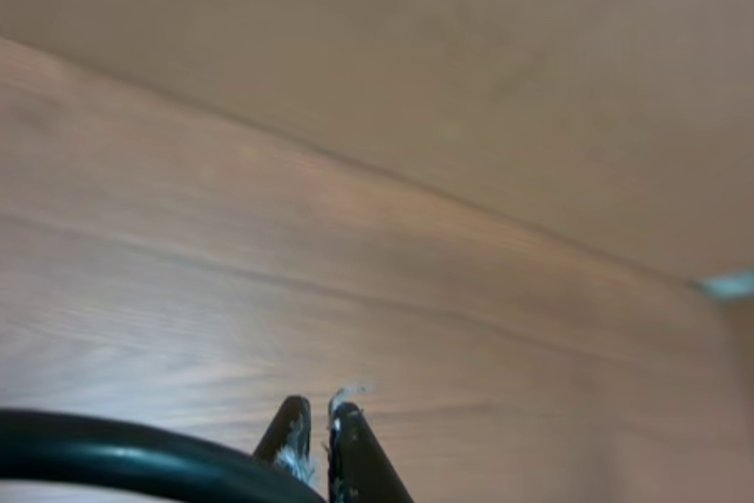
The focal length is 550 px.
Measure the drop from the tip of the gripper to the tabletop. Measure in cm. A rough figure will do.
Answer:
37 centimetres
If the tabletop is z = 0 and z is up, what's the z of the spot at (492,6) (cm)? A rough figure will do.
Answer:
25 centimetres
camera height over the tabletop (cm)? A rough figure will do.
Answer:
46 centimetres
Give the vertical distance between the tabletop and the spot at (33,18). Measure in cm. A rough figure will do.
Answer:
4 centimetres
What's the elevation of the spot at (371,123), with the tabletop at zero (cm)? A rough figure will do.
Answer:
7 centimetres
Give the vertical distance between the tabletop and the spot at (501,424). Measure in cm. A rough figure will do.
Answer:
0 centimetres
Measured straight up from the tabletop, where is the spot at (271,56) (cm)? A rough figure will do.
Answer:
10 centimetres
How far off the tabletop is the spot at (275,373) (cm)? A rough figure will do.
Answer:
0 centimetres
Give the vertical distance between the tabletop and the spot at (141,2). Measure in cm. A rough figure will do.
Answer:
10 centimetres
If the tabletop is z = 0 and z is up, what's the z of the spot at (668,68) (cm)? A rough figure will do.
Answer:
28 centimetres
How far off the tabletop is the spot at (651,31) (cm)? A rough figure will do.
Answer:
30 centimetres
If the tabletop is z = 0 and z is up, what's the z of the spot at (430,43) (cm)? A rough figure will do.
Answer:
19 centimetres
